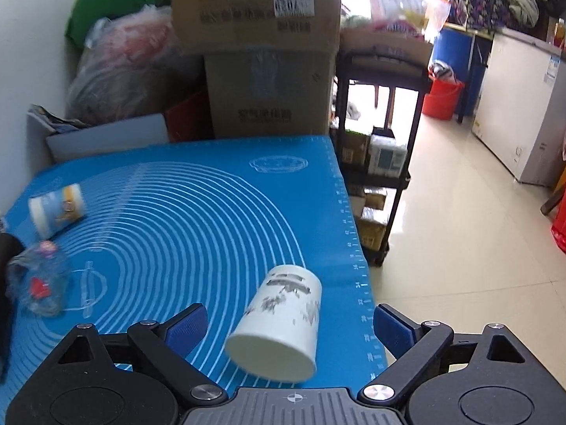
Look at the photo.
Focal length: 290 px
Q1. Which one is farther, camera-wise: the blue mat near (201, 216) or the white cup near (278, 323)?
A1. blue mat

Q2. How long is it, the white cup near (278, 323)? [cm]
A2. 9.3

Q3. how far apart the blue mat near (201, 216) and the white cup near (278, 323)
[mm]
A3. 221

